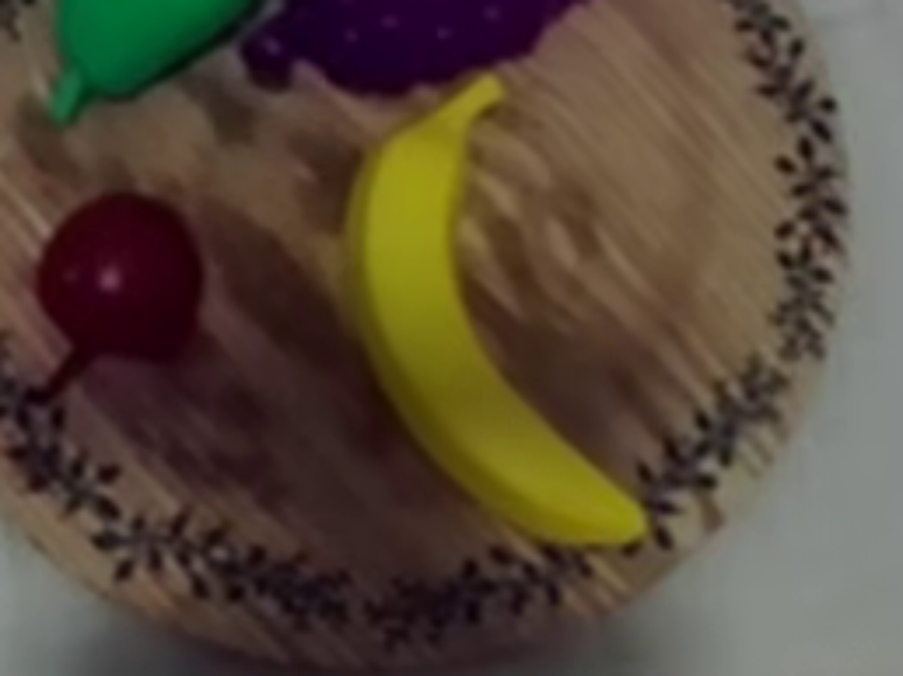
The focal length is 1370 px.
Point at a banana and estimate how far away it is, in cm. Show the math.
Pixel: (474, 422)
Opposite edges: (402, 128), (538, 537)
Span in the image = √((538 - 402)² + (537 - 128)²) = 431 px
Physical span ≈ 12.5 cm
Distance from the camera = focal length × physical span / span in the image = 1370 × 12.5 / 431 = 39.7 cm
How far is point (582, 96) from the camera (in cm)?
42.6
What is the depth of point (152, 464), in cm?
37.5
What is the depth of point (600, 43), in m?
0.43
